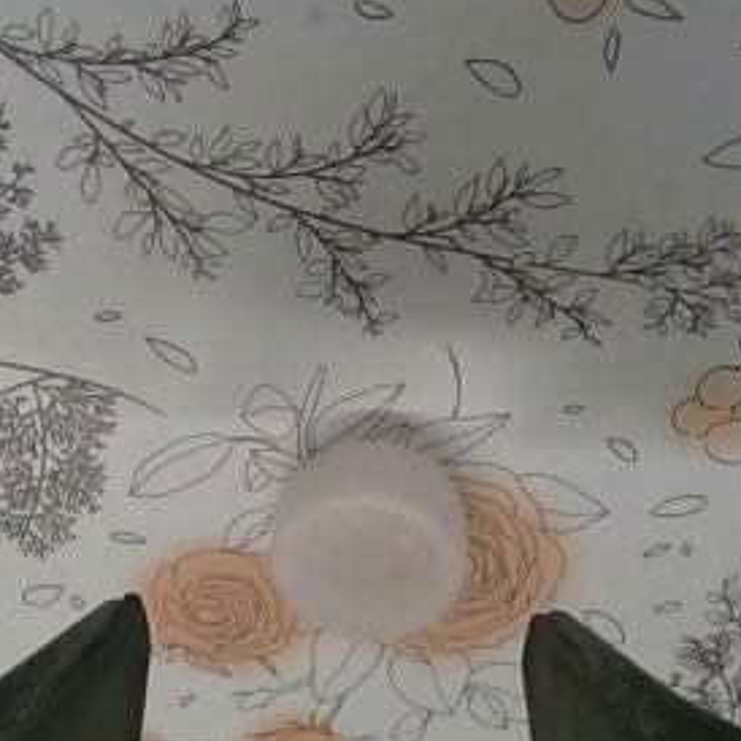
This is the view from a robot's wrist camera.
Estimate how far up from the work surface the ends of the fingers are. ~1.3 inches
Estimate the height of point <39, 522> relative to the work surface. ~0.0 inches
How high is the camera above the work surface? ~5.8 inches
